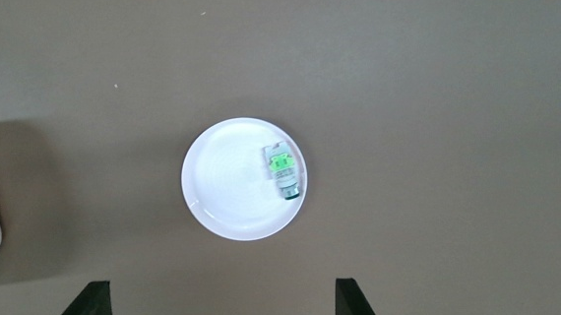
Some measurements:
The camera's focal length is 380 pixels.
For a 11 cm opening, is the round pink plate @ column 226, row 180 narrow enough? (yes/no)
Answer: No
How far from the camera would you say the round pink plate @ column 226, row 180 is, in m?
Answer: It's roughly 0.572 m from the lens.
